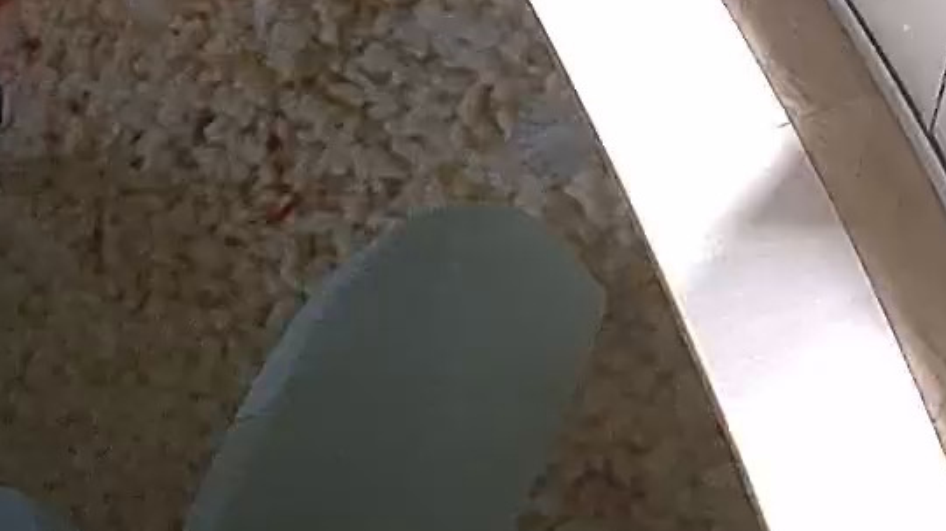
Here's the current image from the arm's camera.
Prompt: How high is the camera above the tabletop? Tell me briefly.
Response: It's 14.7 cm up.

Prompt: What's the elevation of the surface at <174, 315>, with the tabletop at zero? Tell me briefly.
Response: Its height is 0.0 cm.

